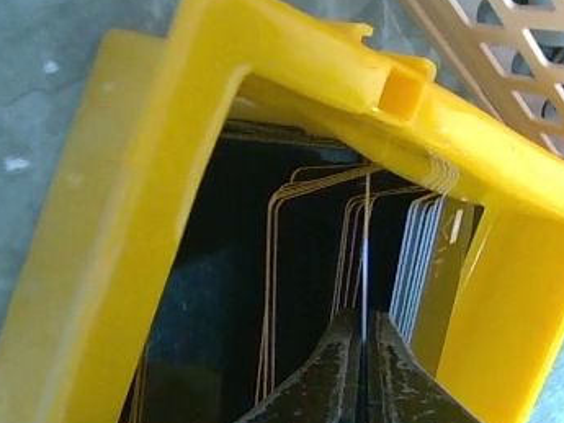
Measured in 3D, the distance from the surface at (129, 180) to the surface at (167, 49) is 18 mm.
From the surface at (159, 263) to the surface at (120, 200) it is 11 mm.
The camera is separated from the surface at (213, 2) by 86 mm.
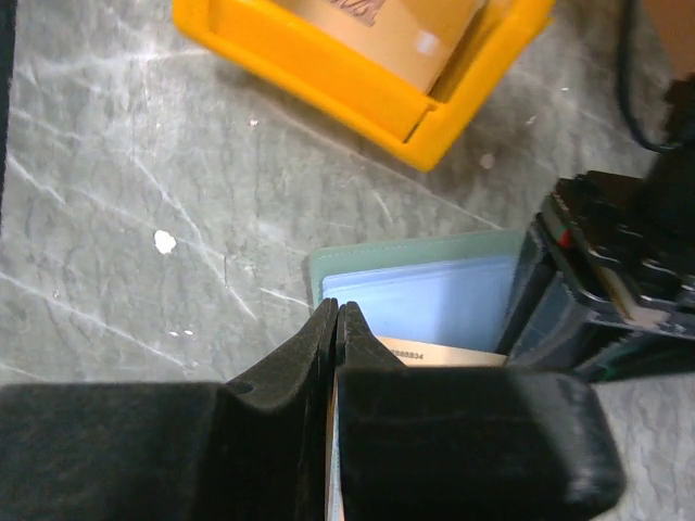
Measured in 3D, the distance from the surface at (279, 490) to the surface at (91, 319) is 179 mm.
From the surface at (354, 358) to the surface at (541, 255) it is 110 mm.
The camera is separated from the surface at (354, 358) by 92 mm.
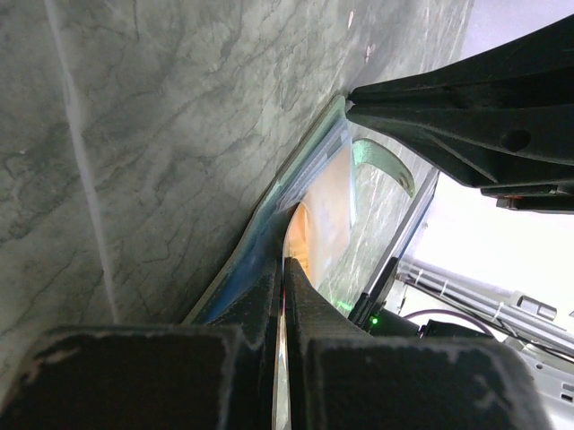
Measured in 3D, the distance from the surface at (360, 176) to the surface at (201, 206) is 154 mm.
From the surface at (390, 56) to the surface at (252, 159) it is 135 mm.
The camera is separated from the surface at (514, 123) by 126 mm.
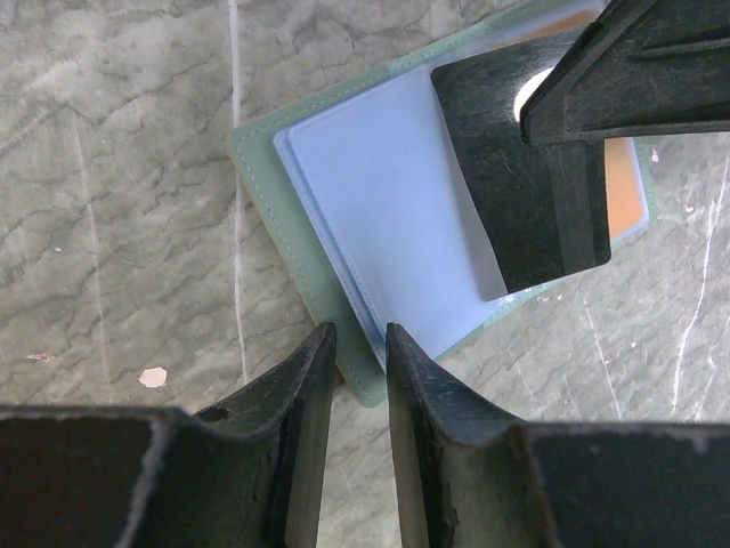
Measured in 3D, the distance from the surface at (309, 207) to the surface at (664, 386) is 206 mm.
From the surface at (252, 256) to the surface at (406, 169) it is 59 mm.
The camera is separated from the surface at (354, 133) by 144 mm.
